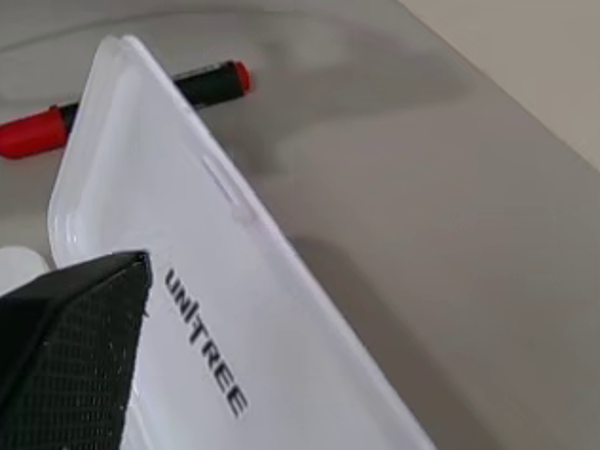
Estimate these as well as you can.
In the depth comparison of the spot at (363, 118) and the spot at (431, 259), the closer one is the spot at (431, 259).
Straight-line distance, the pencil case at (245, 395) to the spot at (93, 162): 11.5 centimetres.
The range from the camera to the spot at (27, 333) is 7.2 centimetres.
